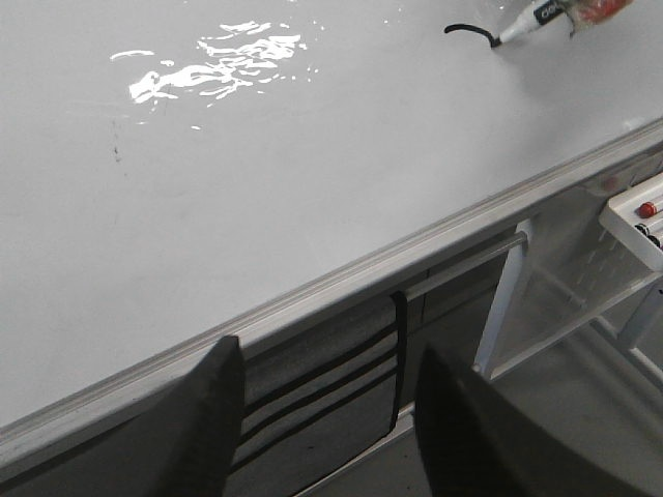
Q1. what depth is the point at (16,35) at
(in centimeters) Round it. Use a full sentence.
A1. Relative to the camera, the point at (16,35) sits at a depth of 23 centimeters.

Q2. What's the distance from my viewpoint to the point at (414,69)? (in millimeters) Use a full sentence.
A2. The point at (414,69) is at a depth of 308 millimeters.

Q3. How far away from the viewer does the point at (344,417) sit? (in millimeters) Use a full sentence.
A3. From the viewpoint of this photo, the point at (344,417) is 511 millimeters away.

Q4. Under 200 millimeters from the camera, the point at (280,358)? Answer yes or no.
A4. no

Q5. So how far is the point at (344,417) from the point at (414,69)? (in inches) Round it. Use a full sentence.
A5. The real-world distance between the point at (344,417) and the point at (414,69) is approximately 14 inches.

